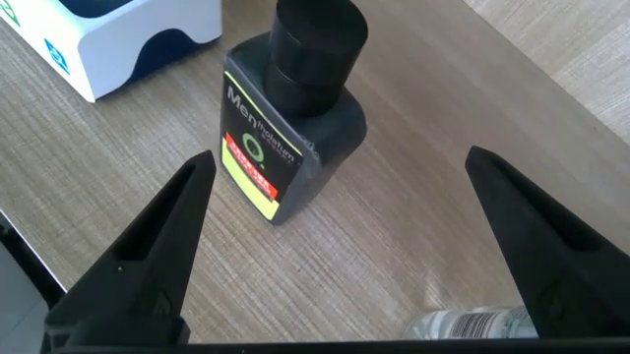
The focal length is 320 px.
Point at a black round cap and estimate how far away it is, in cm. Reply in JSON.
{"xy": [318, 37], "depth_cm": 10.4}
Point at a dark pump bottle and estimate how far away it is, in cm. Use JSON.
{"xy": [293, 129], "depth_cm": 12.9}
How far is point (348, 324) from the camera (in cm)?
20.6
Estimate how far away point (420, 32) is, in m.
0.330
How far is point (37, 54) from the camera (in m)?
0.211
